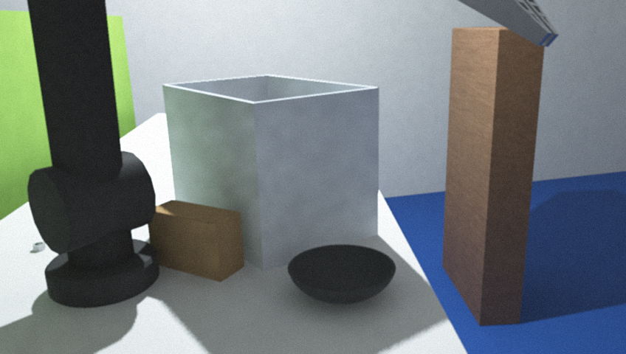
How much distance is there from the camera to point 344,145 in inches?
28.21

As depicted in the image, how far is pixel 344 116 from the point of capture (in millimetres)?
706

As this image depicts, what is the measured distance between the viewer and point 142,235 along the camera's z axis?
816 millimetres

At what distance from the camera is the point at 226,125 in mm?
689

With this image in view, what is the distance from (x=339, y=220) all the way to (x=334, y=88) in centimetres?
20.7

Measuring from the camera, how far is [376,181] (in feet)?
2.514

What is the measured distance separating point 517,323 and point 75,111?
2031mm

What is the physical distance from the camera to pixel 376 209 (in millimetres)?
779

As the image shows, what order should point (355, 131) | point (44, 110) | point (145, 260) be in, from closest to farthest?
point (44, 110)
point (145, 260)
point (355, 131)

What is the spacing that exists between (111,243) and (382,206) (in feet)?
1.514

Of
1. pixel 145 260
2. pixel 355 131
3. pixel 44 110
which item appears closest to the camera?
pixel 44 110

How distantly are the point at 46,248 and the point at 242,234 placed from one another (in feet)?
1.003

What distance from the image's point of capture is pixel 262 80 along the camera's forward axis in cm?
95.6

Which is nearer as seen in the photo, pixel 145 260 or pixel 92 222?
pixel 92 222

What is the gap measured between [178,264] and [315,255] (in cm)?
18.2

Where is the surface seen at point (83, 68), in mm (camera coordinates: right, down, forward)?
(-243, -114, 556)

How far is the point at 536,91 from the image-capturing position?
1880 millimetres

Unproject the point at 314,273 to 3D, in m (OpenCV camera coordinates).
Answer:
(0.001, 0.120, 0.654)

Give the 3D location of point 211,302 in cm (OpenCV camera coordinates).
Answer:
(-11.8, 14.6, 61.1)

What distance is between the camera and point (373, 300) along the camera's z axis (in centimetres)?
60.5

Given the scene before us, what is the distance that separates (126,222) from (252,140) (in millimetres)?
179

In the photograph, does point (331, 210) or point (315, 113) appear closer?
point (315, 113)
